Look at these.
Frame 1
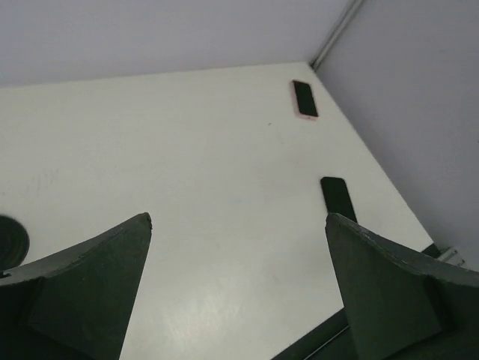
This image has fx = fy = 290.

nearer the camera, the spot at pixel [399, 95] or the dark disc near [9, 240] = The dark disc near [9, 240].
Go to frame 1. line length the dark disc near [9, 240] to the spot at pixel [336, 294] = 617 mm.
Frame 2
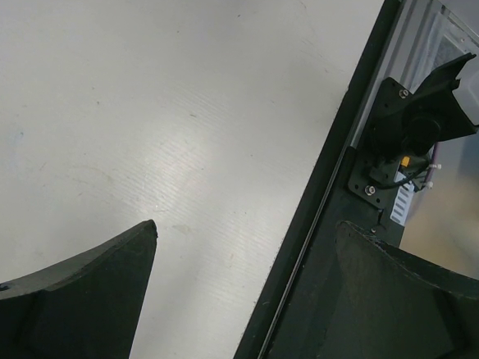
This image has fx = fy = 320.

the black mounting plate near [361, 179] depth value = 433 mm.
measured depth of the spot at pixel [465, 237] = 497 mm.
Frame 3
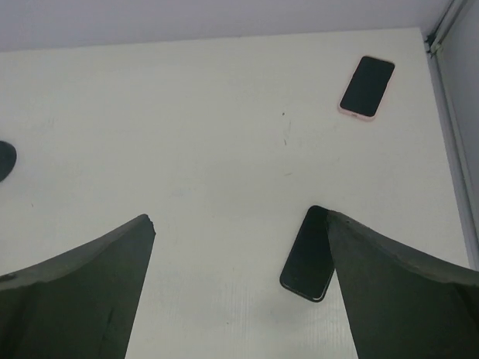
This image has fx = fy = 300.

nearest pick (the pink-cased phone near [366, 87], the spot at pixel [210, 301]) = The spot at pixel [210, 301].
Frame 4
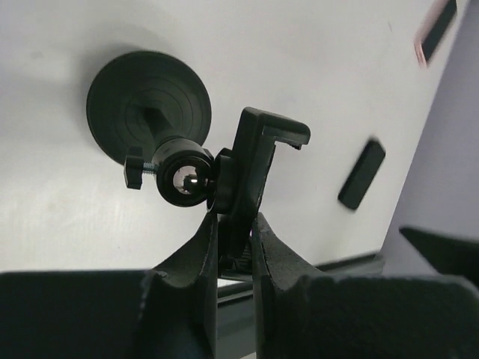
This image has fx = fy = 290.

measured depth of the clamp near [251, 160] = 127 mm.
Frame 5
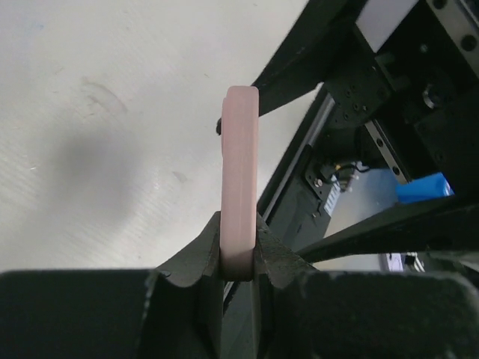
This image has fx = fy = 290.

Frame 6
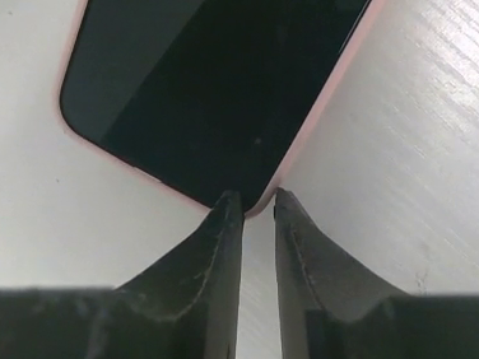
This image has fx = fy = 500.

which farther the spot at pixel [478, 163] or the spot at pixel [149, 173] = The spot at pixel [149, 173].
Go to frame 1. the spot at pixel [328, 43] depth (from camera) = 965 mm.
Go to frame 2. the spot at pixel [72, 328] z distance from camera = 80 mm.
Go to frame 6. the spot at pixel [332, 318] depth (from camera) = 42 mm.
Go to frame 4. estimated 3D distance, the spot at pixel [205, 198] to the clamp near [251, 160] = 30 mm.
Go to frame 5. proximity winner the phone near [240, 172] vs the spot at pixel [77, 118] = The phone near [240, 172].
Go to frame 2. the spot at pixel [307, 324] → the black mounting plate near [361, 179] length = 202 mm.
